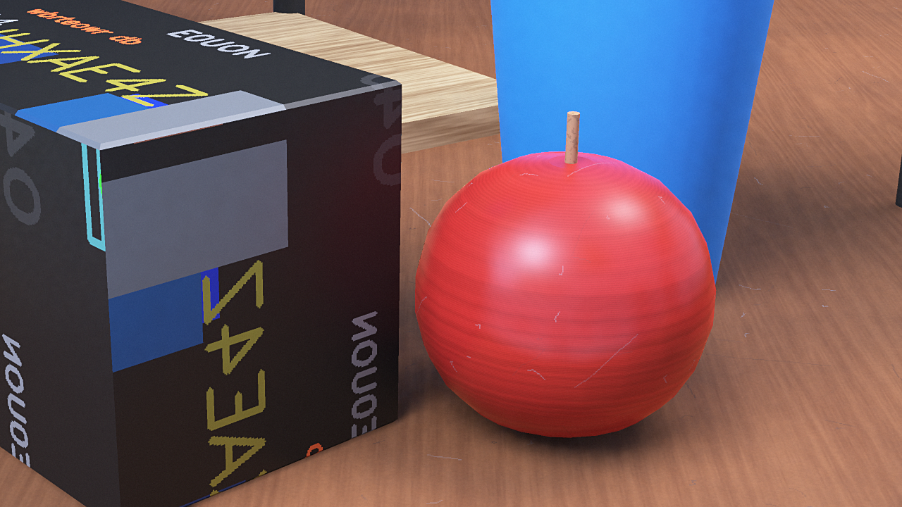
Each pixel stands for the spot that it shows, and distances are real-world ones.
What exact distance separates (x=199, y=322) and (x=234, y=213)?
21mm

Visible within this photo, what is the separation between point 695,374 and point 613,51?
0.248 ft

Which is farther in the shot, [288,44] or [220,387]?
[288,44]

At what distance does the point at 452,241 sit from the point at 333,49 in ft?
0.992

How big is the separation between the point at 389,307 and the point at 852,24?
0.451 m

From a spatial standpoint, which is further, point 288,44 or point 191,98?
point 288,44

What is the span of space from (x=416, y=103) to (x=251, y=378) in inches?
9.58

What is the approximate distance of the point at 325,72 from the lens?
1.000 ft

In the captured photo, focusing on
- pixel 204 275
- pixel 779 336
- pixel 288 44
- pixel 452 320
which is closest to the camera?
pixel 204 275

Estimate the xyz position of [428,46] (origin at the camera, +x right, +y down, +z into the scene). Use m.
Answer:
(-0.009, -0.086, 0.646)

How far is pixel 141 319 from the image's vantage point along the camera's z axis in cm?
27.2

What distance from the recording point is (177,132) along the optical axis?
26.6 centimetres

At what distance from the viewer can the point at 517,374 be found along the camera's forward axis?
296 mm

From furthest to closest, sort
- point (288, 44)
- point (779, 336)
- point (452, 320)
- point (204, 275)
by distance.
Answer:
point (288, 44) → point (779, 336) → point (452, 320) → point (204, 275)

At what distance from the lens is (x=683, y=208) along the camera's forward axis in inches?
12.29

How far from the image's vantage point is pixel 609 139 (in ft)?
1.187

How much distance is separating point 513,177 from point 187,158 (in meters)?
0.069

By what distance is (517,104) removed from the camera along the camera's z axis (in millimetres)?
374

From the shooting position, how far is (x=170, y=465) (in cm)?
28.6

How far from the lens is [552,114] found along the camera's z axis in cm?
36.5

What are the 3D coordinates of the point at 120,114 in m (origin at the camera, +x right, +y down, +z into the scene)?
(-0.058, -0.024, 0.274)

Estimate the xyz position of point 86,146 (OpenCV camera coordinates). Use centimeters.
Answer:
(-6.1, -1.8, 25.9)
